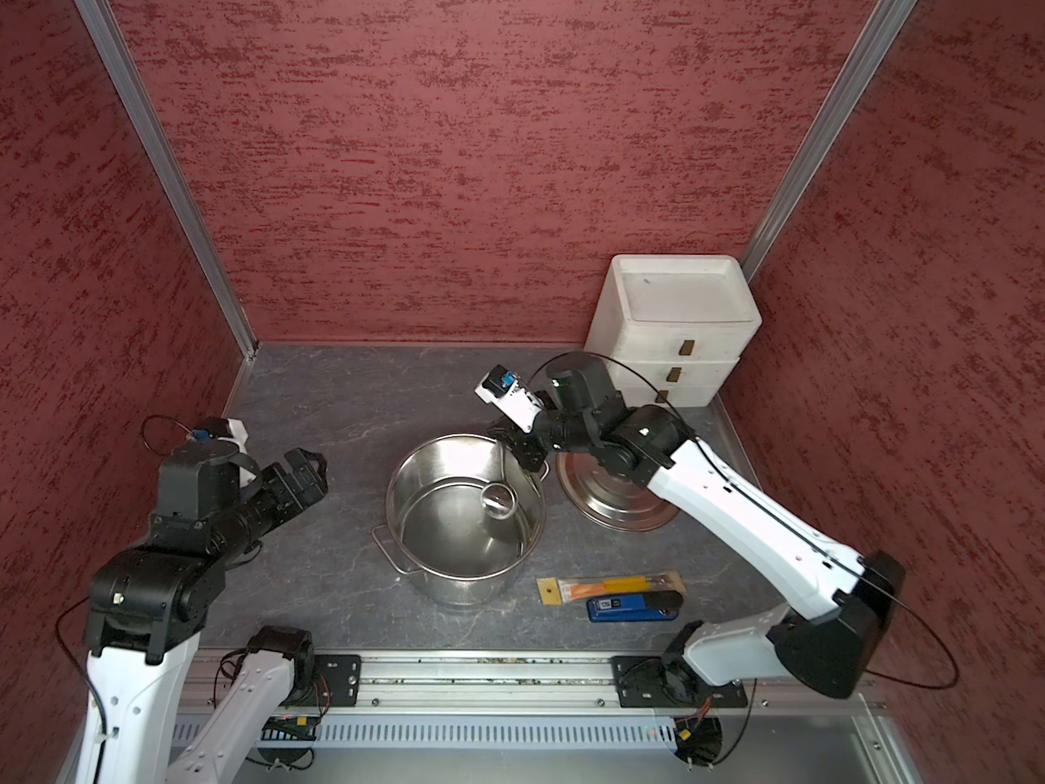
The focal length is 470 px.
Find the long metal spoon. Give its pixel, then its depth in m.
(349, 541), 0.905 m
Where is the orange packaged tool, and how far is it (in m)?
(553, 592), 0.837 m
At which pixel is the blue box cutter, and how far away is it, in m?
(645, 605), 0.788 m
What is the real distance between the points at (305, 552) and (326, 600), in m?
0.097
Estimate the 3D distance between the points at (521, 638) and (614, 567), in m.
0.219
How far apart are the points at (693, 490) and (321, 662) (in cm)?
63.5
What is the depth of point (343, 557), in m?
0.882
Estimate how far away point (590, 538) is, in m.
0.910
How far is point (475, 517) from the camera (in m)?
0.931
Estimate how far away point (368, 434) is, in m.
1.063
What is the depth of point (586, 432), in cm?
54.5
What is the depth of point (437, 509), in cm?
92.7
